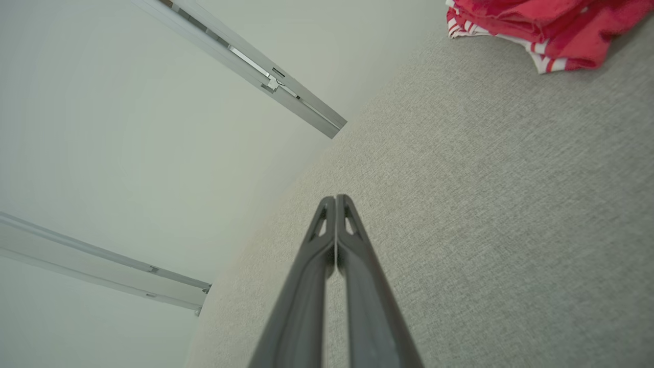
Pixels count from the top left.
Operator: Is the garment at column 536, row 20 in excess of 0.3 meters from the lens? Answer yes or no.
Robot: No
